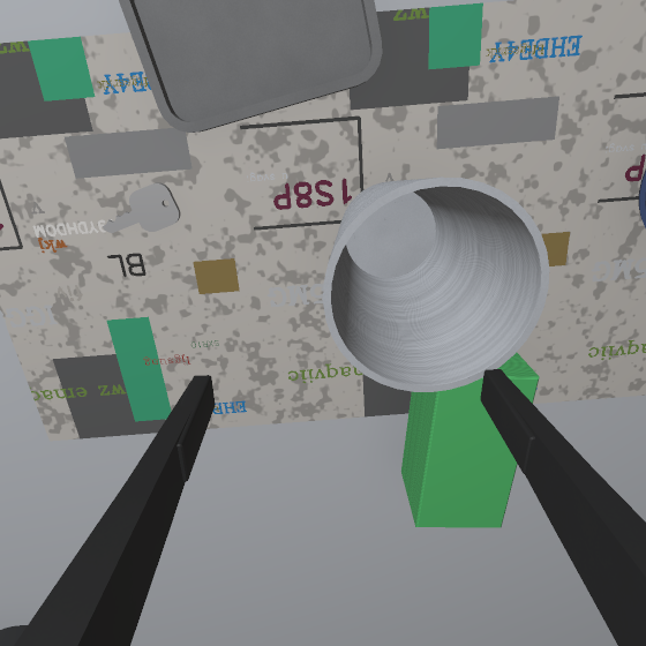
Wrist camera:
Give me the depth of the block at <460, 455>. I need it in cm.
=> 27.4 cm
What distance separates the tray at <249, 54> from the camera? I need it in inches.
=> 9.2 in
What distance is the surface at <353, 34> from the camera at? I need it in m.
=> 0.232 m
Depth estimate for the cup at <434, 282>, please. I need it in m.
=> 0.256 m
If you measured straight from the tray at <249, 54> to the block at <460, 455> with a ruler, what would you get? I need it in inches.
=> 9.8 in
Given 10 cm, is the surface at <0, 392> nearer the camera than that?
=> no
